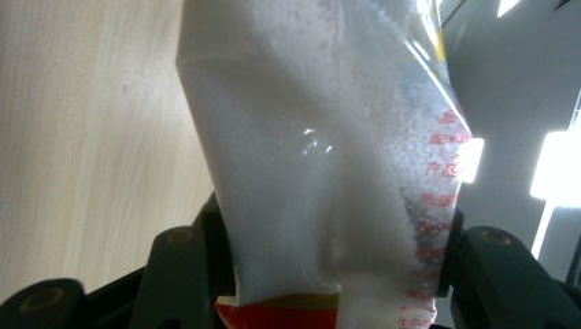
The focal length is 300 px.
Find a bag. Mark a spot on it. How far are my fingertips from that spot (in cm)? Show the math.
Where the fingertips would meet: pixel (313, 181), depth ≈ 11.2 cm
Bag: pixel (322, 170), depth ≈ 7.4 cm
Ahead = object depth − fingertip depth = 7.4 − 11.2 = -3.8 cm
Right of the fingertips ≈ -0.1 cm
Down from the fingertips ≈ -0.5 cm
Straight-line distance = √(ahead² + right² + down²) = √((-3.8)² + (-0.1)² + (-0.5)²) = 3.8 cm
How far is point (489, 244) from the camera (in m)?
0.067
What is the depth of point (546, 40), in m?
2.427
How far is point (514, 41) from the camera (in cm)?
256.1
